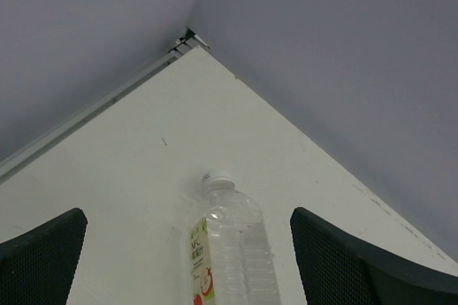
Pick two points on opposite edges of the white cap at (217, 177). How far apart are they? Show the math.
Physical span ≈ 3.7 cm
Edges: (201, 179), (230, 177)
Apparent span = sqrt((230 - 201)^2 + (179 - 177)^2) = 29 px
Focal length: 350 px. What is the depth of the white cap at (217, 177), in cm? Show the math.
Depth = focal length * physical span / apparent span = 350 * 3.7 / 29 = 44.7 cm
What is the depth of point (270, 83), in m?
0.624
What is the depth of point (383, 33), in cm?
48.1
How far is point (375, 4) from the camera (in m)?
0.466
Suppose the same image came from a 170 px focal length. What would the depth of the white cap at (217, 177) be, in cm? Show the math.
Depth = focal length * physical span / apparent span = 170 * 3.7 / 29 = 21.7 cm
